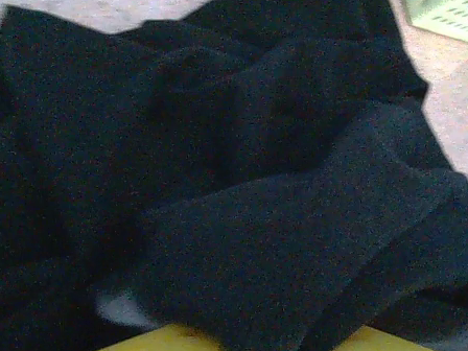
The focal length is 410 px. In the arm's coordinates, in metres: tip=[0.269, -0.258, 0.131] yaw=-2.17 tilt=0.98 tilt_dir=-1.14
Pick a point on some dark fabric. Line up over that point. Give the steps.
Dark fabric: at (234, 164)
Where the gripper would land: (111, 325)
Gap right in the image ≈ 0.029 m
Gap up in the image ≈ 0.069 m
Image right, in the arm's axes = (cos(yaw), sin(yaw)) = (cos(-2.17), sin(-2.17)) = (-0.564, -0.826)
Image up, in the arm's axes = (-sin(yaw), cos(yaw)) = (0.826, -0.564)
Move = gap right * image right + gap up * image up = 0.029 * (-0.564, -0.826) + 0.069 * (0.826, -0.564) = (0.041, -0.063) m
Target = tip + move = (0.269, -0.258) + (0.041, -0.063) = (0.310, -0.321) m
Distance to move = sqrt(0.041^2 + (-0.063)^2) = 0.075 m
Lined up before moving (within 0.02 m)? 0.075 >= 0.02, so no
